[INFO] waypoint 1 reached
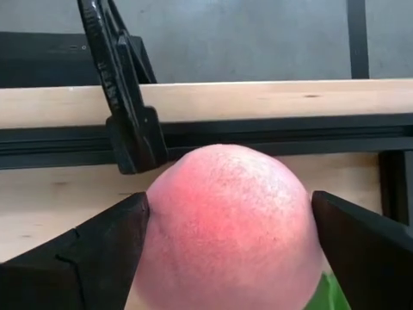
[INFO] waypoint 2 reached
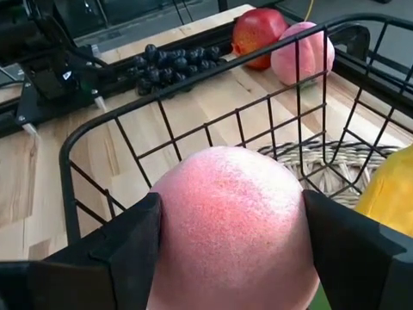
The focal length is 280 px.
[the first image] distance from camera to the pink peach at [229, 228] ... 91 mm.
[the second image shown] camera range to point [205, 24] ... 535 mm.
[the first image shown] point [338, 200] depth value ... 95 mm.
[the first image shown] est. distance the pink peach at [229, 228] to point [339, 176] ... 97 mm.
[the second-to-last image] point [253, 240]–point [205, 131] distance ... 59 mm.
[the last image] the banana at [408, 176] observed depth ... 164 mm.
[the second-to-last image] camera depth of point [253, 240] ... 90 mm.
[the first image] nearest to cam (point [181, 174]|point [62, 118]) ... Point [181, 174].
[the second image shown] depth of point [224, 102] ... 361 mm.
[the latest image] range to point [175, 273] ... 90 mm.
